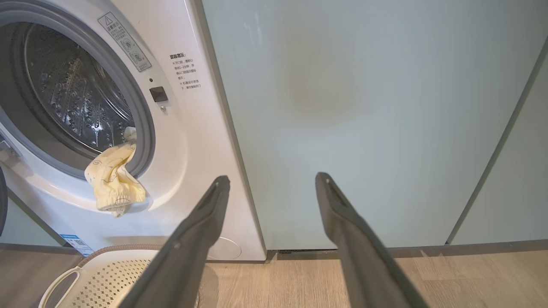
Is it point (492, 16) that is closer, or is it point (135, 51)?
point (492, 16)

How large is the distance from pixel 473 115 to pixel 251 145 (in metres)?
0.329

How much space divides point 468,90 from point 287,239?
1.394ft

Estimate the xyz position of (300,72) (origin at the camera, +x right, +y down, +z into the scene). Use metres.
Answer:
(0.034, -0.107, 0.271)

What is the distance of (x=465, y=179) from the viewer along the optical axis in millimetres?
353

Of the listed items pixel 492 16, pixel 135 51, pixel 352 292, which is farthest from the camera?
pixel 135 51

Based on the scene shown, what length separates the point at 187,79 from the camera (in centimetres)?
28.6

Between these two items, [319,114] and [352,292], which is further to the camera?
[319,114]

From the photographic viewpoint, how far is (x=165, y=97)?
323 mm

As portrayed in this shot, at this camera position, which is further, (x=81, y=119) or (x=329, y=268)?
(x=329, y=268)

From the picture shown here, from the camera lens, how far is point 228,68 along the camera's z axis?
274 millimetres

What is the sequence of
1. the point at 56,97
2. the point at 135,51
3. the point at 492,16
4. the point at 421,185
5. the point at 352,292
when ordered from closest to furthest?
the point at 352,292, the point at 492,16, the point at 135,51, the point at 421,185, the point at 56,97

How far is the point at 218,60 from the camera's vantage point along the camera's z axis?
26.9 centimetres

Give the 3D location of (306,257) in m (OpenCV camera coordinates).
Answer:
(0.088, 0.283, 0.571)

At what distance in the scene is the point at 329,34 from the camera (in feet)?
0.802

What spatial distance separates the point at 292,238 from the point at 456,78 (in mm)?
416

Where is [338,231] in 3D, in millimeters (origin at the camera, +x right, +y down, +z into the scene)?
(24, 29, 79)

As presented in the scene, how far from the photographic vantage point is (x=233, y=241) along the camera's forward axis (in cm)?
50.5

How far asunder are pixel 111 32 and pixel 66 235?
61.9 cm

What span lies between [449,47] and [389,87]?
0.078 meters

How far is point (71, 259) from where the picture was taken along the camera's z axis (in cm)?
66.5

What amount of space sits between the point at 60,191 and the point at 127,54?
1.367 feet

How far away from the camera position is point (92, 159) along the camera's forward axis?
0.478m
